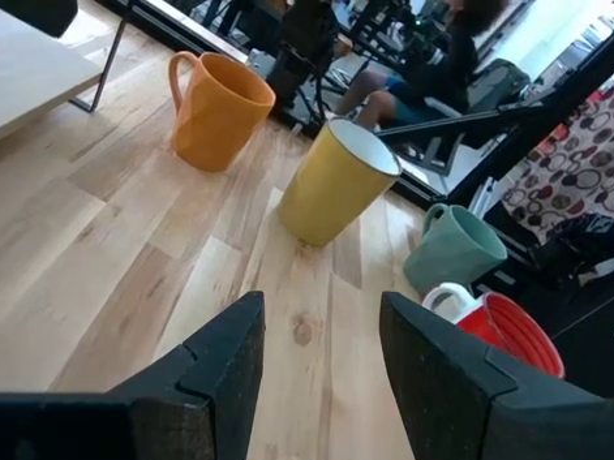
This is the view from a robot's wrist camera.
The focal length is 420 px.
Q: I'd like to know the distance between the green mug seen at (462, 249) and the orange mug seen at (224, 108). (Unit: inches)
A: 12.1
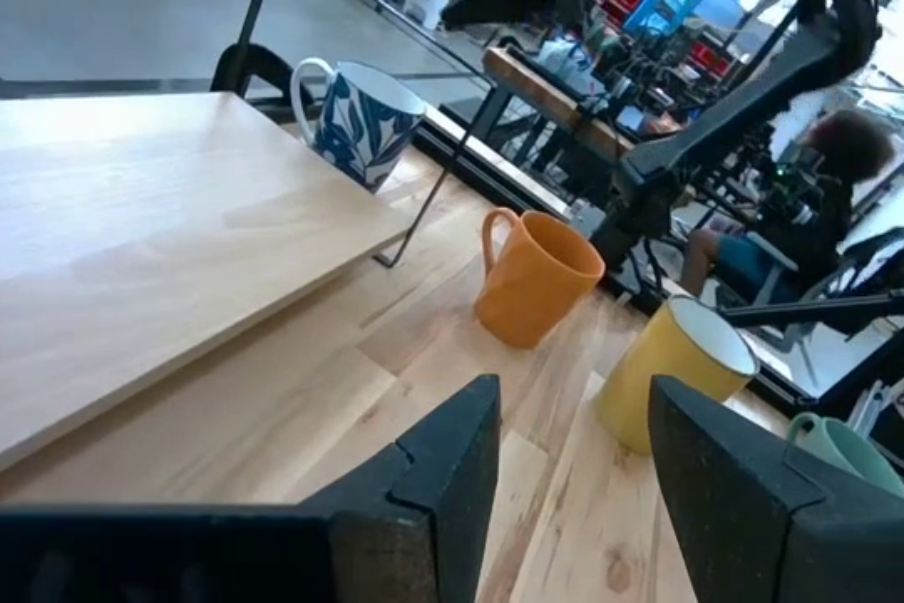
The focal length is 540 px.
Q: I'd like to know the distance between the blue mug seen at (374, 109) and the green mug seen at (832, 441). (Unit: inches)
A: 20.4
